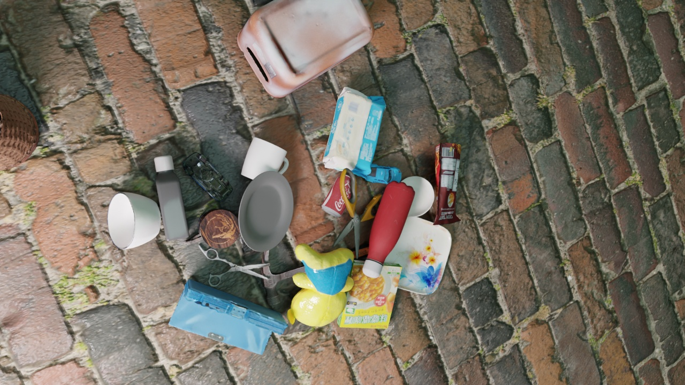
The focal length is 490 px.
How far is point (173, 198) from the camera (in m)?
1.005
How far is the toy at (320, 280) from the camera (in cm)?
111.1
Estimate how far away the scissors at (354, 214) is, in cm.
116.5
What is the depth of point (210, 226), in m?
1.005
